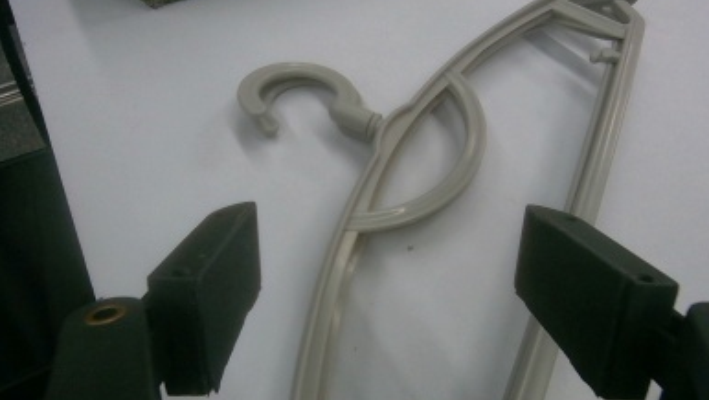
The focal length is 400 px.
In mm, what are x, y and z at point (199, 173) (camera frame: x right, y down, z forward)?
(-82, -14, 210)

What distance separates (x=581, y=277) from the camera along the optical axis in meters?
0.08

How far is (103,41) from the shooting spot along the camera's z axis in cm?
26.0

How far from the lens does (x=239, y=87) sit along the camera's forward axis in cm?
23.0

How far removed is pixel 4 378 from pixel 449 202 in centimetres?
24.6

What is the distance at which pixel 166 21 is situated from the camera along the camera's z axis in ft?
0.90

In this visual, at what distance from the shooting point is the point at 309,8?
11.41 inches

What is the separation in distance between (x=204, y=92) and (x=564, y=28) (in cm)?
25.8

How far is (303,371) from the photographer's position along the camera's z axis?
152 mm

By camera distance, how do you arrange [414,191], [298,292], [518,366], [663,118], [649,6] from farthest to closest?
[649,6], [663,118], [414,191], [298,292], [518,366]

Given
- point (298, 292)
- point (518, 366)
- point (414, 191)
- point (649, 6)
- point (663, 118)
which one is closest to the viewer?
point (518, 366)

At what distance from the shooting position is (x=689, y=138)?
0.786 ft

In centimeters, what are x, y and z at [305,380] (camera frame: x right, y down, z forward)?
(-1.9, 6.9, 15.2)

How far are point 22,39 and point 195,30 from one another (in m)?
0.11

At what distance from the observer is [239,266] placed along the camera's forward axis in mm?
89

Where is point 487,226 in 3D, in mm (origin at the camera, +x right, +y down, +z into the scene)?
(67, 13, 202)

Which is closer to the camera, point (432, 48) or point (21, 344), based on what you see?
point (21, 344)

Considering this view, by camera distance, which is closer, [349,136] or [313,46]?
[349,136]

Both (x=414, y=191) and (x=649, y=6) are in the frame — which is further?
(x=649, y=6)

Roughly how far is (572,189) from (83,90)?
28.3cm

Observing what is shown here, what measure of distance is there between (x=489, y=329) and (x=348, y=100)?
0.469 feet

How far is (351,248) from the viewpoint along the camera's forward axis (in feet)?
0.59

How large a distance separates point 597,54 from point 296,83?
188mm
